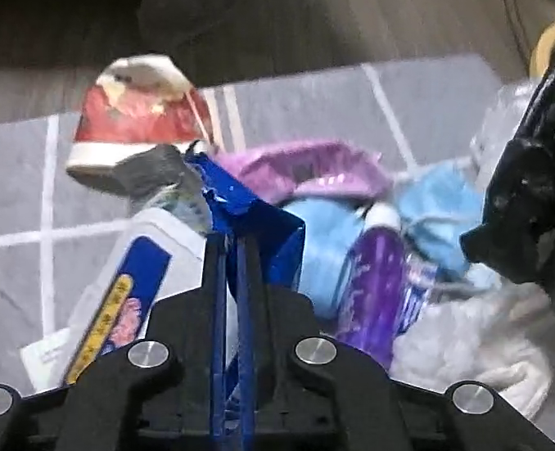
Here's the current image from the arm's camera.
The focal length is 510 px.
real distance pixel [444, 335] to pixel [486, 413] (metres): 0.190
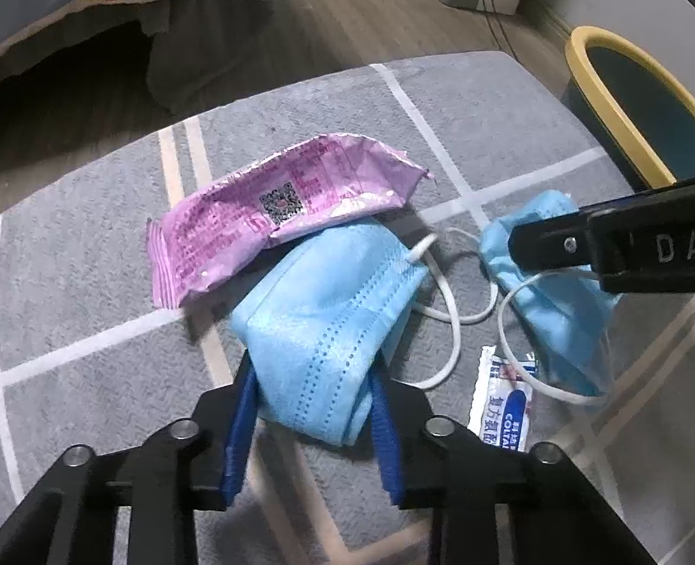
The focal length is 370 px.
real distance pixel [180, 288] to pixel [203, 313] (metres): 0.017
